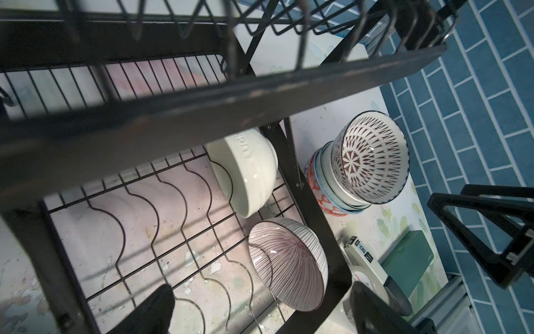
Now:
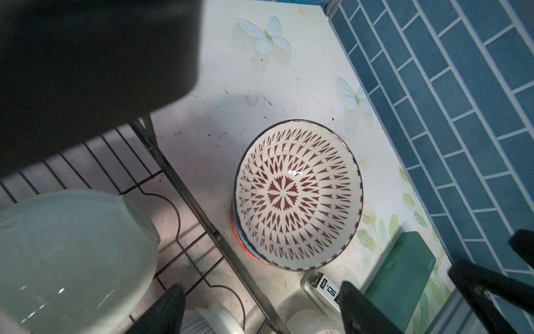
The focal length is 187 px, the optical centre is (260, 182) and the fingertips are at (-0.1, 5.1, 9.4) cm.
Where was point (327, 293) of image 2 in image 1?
[359, 250]
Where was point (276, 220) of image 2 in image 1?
[345, 177]
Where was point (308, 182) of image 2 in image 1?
[367, 158]
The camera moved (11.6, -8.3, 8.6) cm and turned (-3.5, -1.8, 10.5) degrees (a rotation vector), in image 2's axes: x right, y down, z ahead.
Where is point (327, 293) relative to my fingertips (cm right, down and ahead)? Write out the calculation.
Same point in image 1: (359, 250)
Lens distortion: small
With the camera's turn undone = (359, 250) rotated by (3.5, 1.8, -10.5) degrees = (375, 219)
Shift in y = 219 - 293 = -74 px
Pixels from centre = 219 - 182 = 37 px
Depth = (focal length * move down - pixels from centre * move ahead) / shift = (187 * (-8.3) - 37 * 8.6) / (-74) = (-1552.1 - 318.2) / (-74) = -1870.3 / (-74) = 25.3 cm
Right of the camera ~ 9.2 cm
Down from the camera ~ 14.0 cm
From the fingertips = (right, down, depth) - fingertips = (9.2, 14.0, 25.3) - (-0.1, 5.1, 9.4) = (9.3, 8.9, 15.9) cm
Between the fingers? no
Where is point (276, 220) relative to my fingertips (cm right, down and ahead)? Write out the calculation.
Same point in image 1: (345, 177)
Lens distortion: small
With the camera's turn undone = (345, 177) rotated by (3.5, 1.8, -10.5) degrees = (349, 149)
Shift in x = 349 - 276 = 73 px
Pixels from centre = 349 - 260 = 89 px
Depth = (focal length * move right - pixels from centre * move ahead) / shift = (187 * 11.6 - 89 * 8.6) / 73 = (2169.2 - 765.4) / 73 = 1403.8 / 73 = 19.2 cm
Right of the camera ~ 1.7 cm
Down from the camera ~ 3.6 cm
From the fingertips = (right, down, depth) - fingertips = (1.7, 3.6, 19.2) - (-0.1, 5.1, 9.4) = (1.8, -1.5, 9.8) cm
Between the fingers? no
